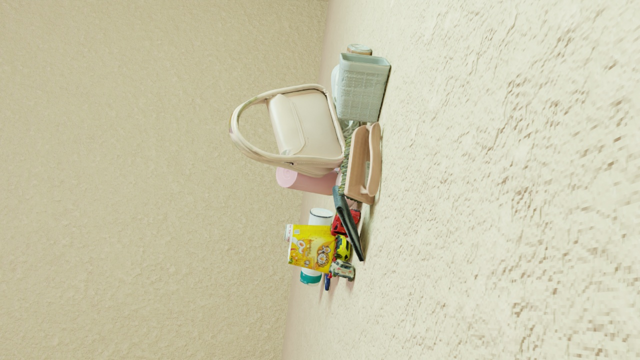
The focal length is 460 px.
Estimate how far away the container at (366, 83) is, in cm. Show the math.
Opposite edges: (364, 55), (364, 122)
True span across the line of sight ≈ 13.0 cm
Apparent span = 122 − 55 = 67 px
Distance from the camera = focal length × true span / apparent span = 460 × 13.0 / 67 = 89.3 cm
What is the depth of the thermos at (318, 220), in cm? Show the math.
Opposite edges: (321, 207), (308, 284)
True span across the line of sight ≈ 22.2 cm
Apparent span = √((321 − 308)² + (284 − 207)²) = 78 px
Distance from the camera = focal length × true span / apparent span = 460 × 22.2 / 78 = 130.9 cm
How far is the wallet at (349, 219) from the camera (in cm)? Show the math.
Opposite edges: (333, 186), (362, 261)
True span across the line of sight ≈ 14.7 cm
Apparent span = √((362 − 333)² + (261 − 186)²) = 80 px
Distance from the camera = focal length × true span / apparent span = 460 × 14.7 / 80 = 84.5 cm
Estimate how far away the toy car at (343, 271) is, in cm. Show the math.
Opposite edges: (330, 266), (355, 274)
True span across the line of sight ≈ 5.3 cm
Apparent span = √((355 − 330)² + (274 − 266)²) = 26 px
Distance from the camera = focal length × true span / apparent span = 460 × 5.3 / 26 = 93.8 cm
